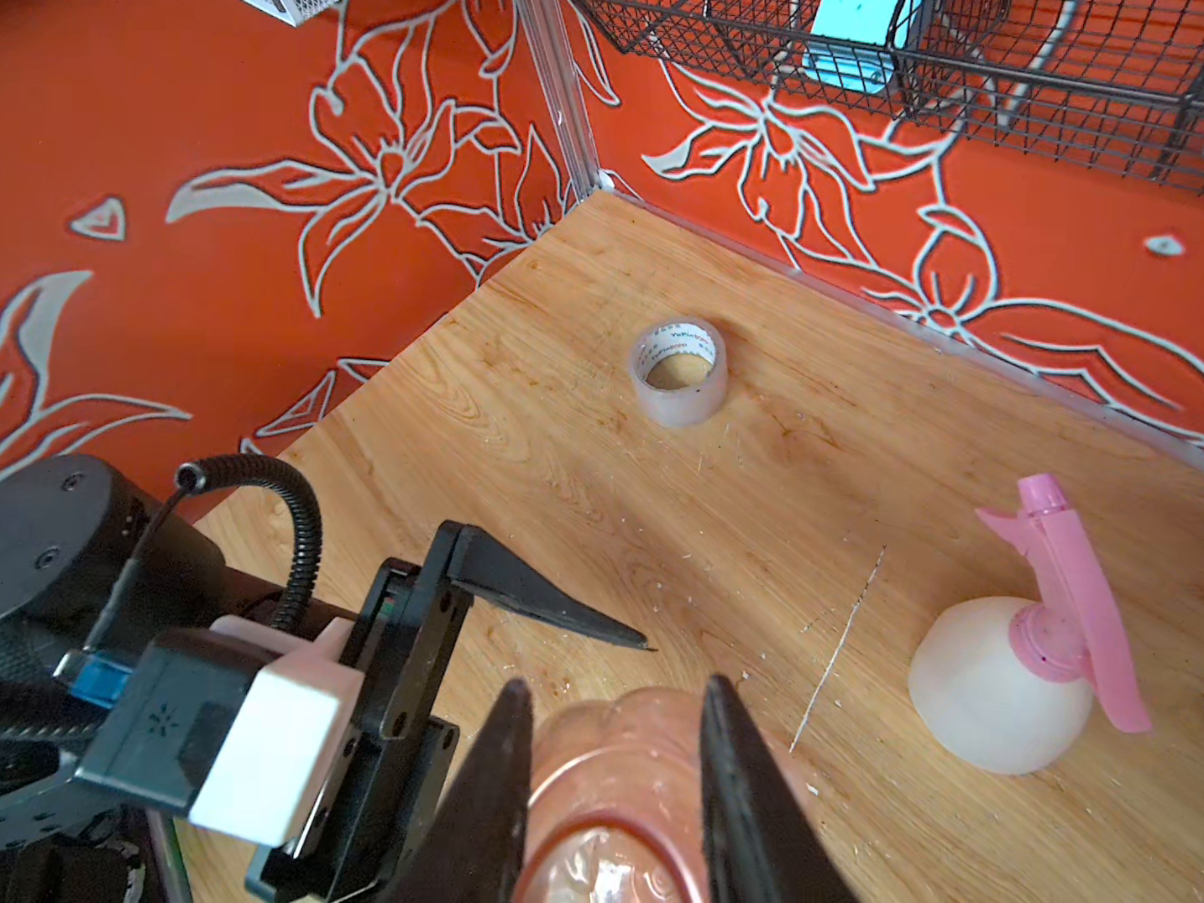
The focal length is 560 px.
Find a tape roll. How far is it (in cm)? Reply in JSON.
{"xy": [677, 397], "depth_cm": 51.1}
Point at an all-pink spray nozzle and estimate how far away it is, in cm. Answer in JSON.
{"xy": [1070, 639], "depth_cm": 23.6}
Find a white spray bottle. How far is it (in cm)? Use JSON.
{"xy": [1008, 663], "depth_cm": 27.1}
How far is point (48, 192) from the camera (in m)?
0.460
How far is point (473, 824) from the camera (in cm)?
6.6
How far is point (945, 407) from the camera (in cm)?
49.3
